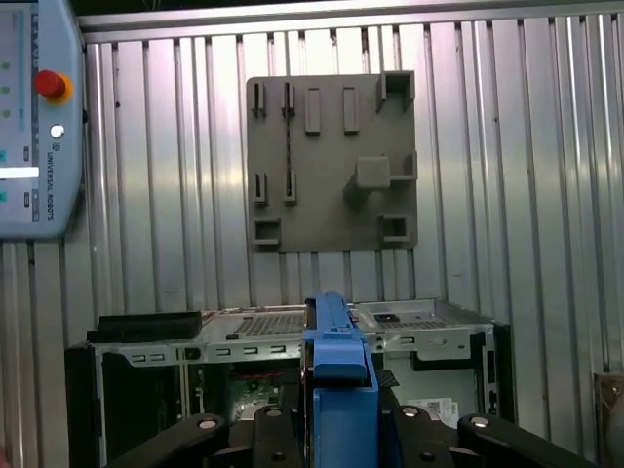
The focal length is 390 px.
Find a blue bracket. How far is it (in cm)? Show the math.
Pixel: (345, 409)
Edge pixels: (316, 382), (376, 377)
Span in pixels = sqrt((376 - 316)^2 + (382 - 377)^2) = 60 px
Physical span: about 2.0 cm
Distance = focal length * physical span / span in pixels = 390 * 2.0 / 60 = 13.0 cm
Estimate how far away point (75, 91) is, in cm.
44.9
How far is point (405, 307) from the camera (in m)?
0.467
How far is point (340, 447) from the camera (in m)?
0.123
